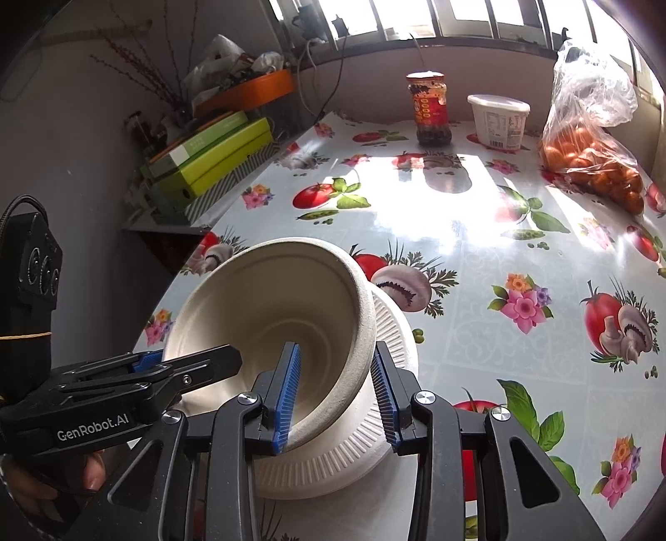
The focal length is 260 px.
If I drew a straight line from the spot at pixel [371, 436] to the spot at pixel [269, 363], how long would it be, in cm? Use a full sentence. The distance separating the spot at pixel [371, 436] and the spot at pixel [269, 363] is roughly 8.2 centimetres.
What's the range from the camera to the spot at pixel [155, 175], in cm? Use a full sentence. In camera coordinates, the spot at pixel [155, 175] has a depth of 47.7 centimetres.
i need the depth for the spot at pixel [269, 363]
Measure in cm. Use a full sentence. Looking through the camera, the spot at pixel [269, 363] is about 16.3 centimetres away.
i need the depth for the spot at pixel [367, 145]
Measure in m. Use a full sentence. Along the camera's viewing axis, the spot at pixel [367, 145] is 0.455 metres out.
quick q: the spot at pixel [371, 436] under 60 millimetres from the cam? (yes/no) no
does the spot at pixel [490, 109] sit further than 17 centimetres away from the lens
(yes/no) yes
